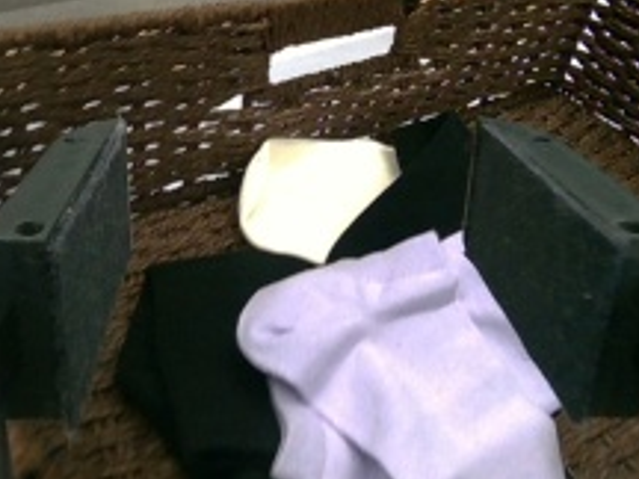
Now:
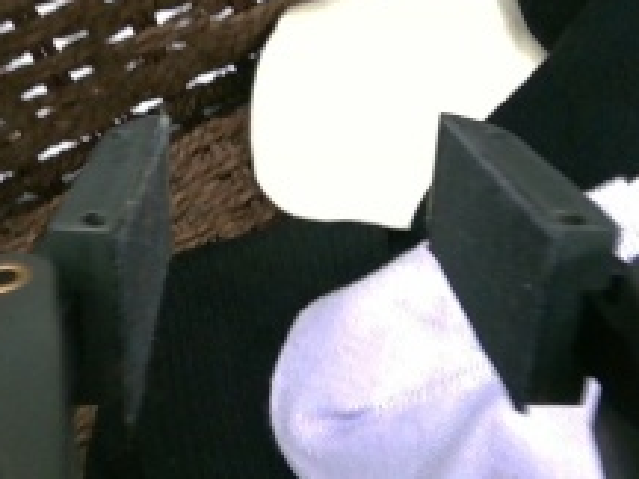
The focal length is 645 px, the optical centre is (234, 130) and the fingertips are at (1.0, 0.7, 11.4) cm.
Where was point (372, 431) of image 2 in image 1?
[293, 336]
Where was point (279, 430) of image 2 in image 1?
[241, 338]
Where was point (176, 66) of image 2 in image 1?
[200, 159]
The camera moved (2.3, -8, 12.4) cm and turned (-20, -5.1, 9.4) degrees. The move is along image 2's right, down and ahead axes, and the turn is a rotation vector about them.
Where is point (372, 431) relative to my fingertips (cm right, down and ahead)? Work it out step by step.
In image 1: (293, 336)
Lens distortion: small
Without the rotation = (293, 336) rotated by (20, 5.1, -9.4) degrees = (362, 90)
Shift in y = 90 − 431 = -341 px
Pixels from centre = 90 − 130 = -40 px
Depth = (focal length × move down − pixels from centre × move ahead) / shift = (645 × (-8) − (-40) × 12.4) / (-341) = (-5160 − (-496)) / (-341) = -4664 / (-341) = 13.7 cm
Right of the camera = (x − centre x) × depth / focal length = (372 − 234) × 13.7 / 645 = 2.9 cm
Down from the camera = (y − centre y) × depth / focal length = (431 − 130) × 13.7 / 645 = 6.4 cm
Offset = (right, down, depth) − fingertips = (2.9, 6.4, 13.7) − (1.0, 0.7, 11.4) = (1.9, 5.7, 2.3) cm
Between the fingers? no
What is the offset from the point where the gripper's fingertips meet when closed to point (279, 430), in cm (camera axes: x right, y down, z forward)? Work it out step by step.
In image 1: (241, 338)
Lens distortion: small
Without the rotation = (241, 338) rotated by (20, 5.1, -9.4) degrees = (312, 99)
Shift in y = 99 − 430 = -331 px
Pixels from centre = 99 − 130 = -31 px
Depth = (focal length × move down − pixels from centre × move ahead) / shift = (645 × (-8) − (-31) × 12.4) / (-331) = (-5160 − (-384.4)) / (-331) = -4775.6 / (-331) = 14.4 cm
Right of the camera = (x − centre x) × depth / focal length = (279 − 234) × 14.4 / 645 = 1.0 cm
Down from the camera = (y − centre y) × depth / focal length = (430 − 130) × 14.4 / 645 = 6.7 cm
Offset = (right, down, depth) − fingertips = (1.0, 6.7, 14.4) − (1.0, 0.7, 11.4) = (0.0, 6.0, 3.0) cm
Between the fingers? no
